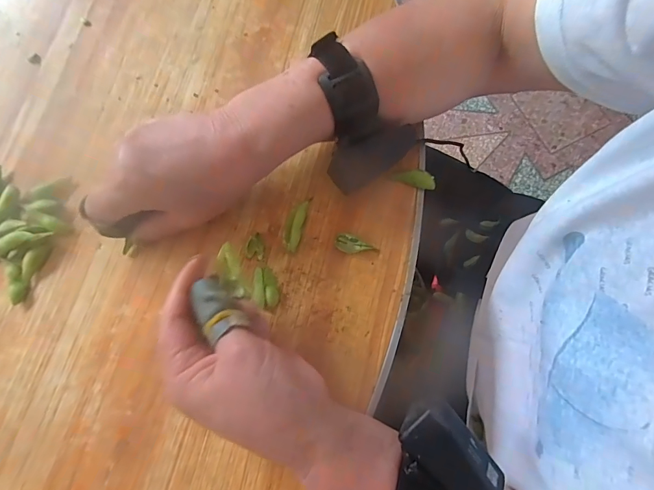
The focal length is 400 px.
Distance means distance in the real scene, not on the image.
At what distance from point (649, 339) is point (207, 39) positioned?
1.331ft

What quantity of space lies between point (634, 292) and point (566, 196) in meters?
0.09

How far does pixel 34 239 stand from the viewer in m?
0.31

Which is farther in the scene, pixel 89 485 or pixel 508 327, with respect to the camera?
pixel 508 327

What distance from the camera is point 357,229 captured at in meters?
0.32

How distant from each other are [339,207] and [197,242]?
0.381ft

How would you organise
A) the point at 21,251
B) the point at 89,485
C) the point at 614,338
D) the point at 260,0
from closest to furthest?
1. the point at 614,338
2. the point at 89,485
3. the point at 21,251
4. the point at 260,0

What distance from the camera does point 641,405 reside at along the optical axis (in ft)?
0.62

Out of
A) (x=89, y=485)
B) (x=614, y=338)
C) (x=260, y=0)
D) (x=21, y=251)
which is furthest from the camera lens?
(x=260, y=0)

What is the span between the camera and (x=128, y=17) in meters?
0.38

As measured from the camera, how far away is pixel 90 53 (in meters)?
0.37

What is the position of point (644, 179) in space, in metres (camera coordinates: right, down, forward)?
(0.171, -0.035, 0.200)

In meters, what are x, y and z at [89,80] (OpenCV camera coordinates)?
(-0.206, -0.144, 0.361)

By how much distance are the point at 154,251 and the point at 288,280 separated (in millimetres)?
108

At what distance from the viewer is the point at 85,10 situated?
1.258 ft

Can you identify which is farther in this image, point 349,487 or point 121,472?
point 121,472

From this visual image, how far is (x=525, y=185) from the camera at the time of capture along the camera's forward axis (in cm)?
107.2

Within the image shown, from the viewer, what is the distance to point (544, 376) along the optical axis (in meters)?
0.26

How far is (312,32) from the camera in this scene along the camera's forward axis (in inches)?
14.55

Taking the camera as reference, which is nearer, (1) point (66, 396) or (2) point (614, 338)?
(2) point (614, 338)

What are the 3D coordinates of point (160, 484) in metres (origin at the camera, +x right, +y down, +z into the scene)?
(-0.112, 0.162, 0.277)

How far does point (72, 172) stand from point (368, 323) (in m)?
0.27

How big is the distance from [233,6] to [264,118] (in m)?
0.18
